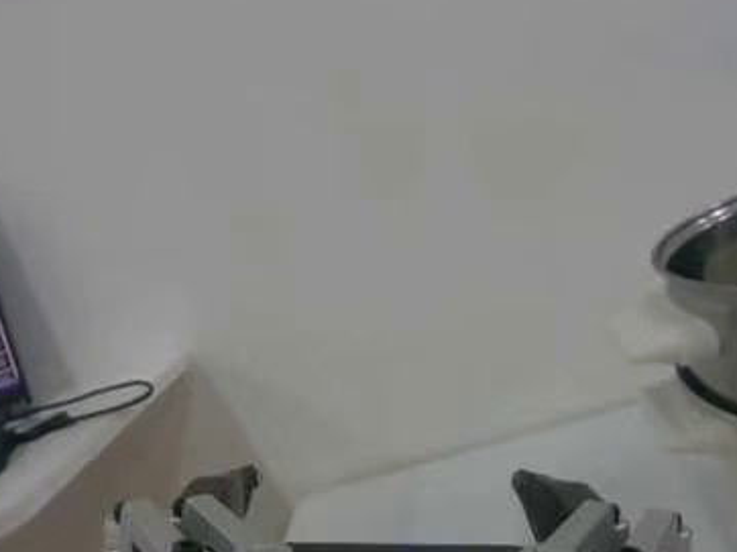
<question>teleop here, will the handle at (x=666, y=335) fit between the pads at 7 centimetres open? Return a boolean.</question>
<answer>true</answer>
